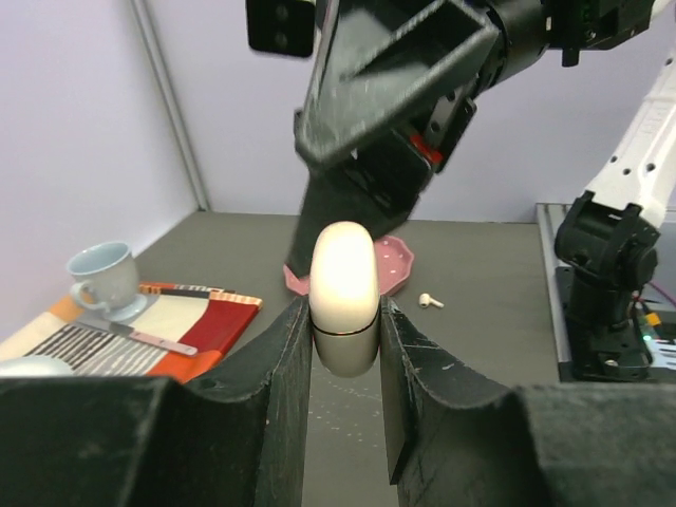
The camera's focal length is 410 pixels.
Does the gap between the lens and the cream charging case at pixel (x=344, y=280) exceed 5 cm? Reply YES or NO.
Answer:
YES.
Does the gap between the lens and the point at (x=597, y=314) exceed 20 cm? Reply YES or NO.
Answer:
YES.
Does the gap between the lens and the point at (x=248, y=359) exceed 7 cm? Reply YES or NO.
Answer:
YES.
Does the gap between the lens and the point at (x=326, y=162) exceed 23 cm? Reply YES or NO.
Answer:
NO.
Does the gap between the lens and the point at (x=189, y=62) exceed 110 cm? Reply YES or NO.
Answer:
NO.
